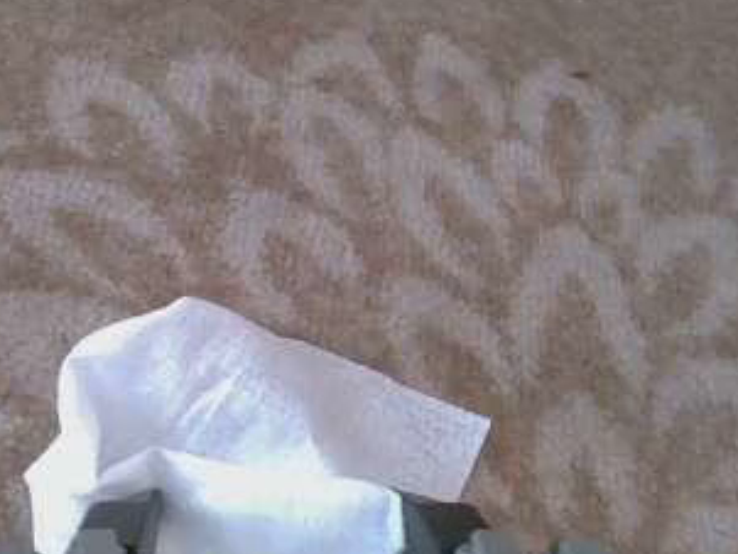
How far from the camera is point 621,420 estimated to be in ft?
0.98

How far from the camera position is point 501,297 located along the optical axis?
316mm

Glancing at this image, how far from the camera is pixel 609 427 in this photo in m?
0.30

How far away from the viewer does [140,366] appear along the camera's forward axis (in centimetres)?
21.9

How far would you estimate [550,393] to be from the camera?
29.8 centimetres

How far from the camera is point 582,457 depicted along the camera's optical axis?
0.944 ft

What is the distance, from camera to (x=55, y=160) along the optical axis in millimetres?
300

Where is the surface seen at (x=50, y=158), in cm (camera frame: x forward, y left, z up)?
(29.9, 10.3, 3.8)

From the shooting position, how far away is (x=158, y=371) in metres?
0.22

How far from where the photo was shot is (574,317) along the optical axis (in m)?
0.32
